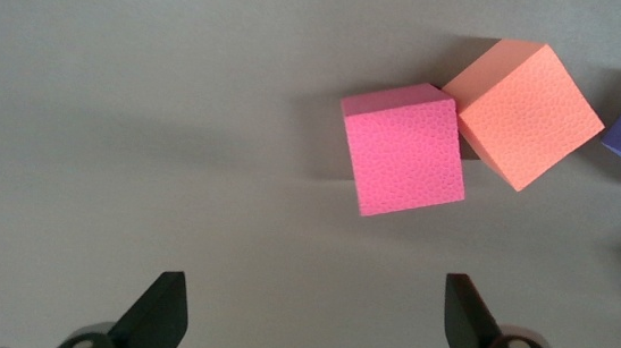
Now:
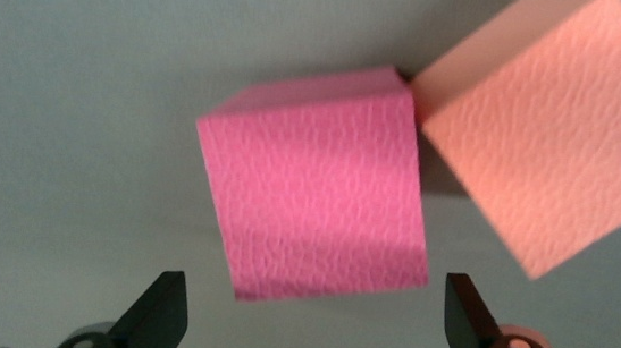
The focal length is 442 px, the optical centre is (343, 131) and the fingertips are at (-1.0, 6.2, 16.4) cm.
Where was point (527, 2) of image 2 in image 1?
[505, 44]
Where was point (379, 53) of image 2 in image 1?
[421, 75]
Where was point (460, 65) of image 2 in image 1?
[471, 81]
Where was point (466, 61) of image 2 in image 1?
[474, 79]
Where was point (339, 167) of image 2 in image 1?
[418, 138]
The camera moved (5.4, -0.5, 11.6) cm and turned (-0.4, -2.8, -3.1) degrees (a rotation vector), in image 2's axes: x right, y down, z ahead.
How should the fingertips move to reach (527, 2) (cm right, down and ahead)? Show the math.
In image 1: (505, 44)
Lens distortion: small
Without the rotation = (505, 44) rotated by (0.4, 2.8, 3.1) degrees = (535, 49)
Parallax in y = 49 - 2 = 47 px
Pixels from centre = 49 - 131 = -82 px
Depth = (focal length * move down - pixels from centre * move ahead) / parallax = (442 * (-0.5) - (-82) * 11.6) / 47 = (-221 - (-951.2)) / 47 = 730.2 / 47 = 15.5 cm
Right of the camera = (x - centre x) * depth / focal length = (527 - 343) * 15.5 / 442 = 6.5 cm
Down from the camera = (y - centre y) * depth / focal length = (2 - 131) * 15.5 / 442 = -4.5 cm
Offset = (right, down, depth) - fingertips = (6.5, -4.5, 15.5) - (-1.0, 6.2, 16.4) = (7.5, -10.7, -0.9) cm
Between the fingers? no
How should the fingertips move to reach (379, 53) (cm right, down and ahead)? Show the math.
In image 1: (421, 75)
Lens distortion: small
Without the rotation = (421, 75) rotated by (0.4, 2.8, 3.1) degrees = (447, 76)
Parallax in x = 447 - 379 = 68 px
Pixels from centre = 447 - 343 = 104 px
Depth = (focal length * move right - pixels from centre * move ahead) / parallax = (442 * 5.4 - 104 * 11.6) / 68 = (2386.8 - 1206.4) / 68 = 1180.4 / 68 = 17.4 cm
Right of the camera = (x - centre x) * depth / focal length = (379 - 343) * 17.4 / 442 = 1.4 cm
Down from the camera = (y - centre y) * depth / focal length = (53 - 131) * 17.4 / 442 = -3.1 cm
Offset = (right, down, depth) - fingertips = (1.4, -3.1, 17.4) - (-1.0, 6.2, 16.4) = (2.4, -9.3, 1.0) cm
Between the fingers? no
